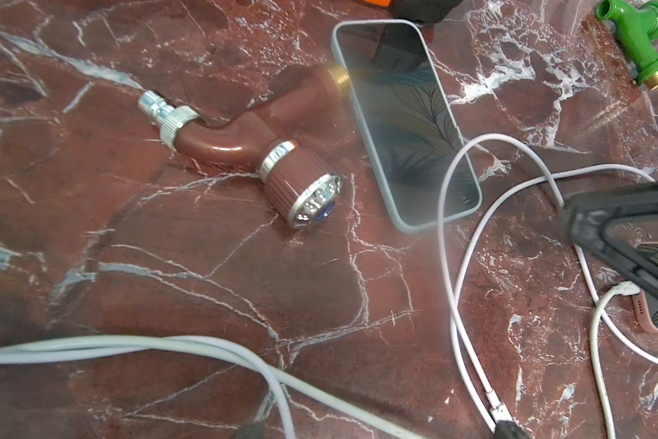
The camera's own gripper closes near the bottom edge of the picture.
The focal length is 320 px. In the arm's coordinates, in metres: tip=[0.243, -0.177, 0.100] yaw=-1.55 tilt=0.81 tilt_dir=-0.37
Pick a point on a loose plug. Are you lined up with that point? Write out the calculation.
Loose plug: pixel (496, 407)
Spot straight below the gripper: (321, 397)
Gap right in the image ~ 0.116 m
Gap up in the image ~ -0.012 m
Image right, in the arm's axes = (cos(yaw), sin(yaw)) = (cos(-1.55), sin(-1.55)) = (0.021, -1.000)
Image up, in the arm's axes = (-sin(yaw), cos(yaw)) = (1.000, 0.021)
Move = gap right * image right + gap up * image up = 0.116 * (0.021, -1.000) + (-0.012) * (1.000, 0.021) = (-0.010, -0.116) m
New position = tip + move = (0.243, -0.177) + (-0.010, -0.116) = (0.233, -0.293) m
Length of the move = sqrt((-0.010)**2 + (-0.116)**2) = 0.116 m
Lined up (within 0.02 m)? 0.116 >= 0.02, so no
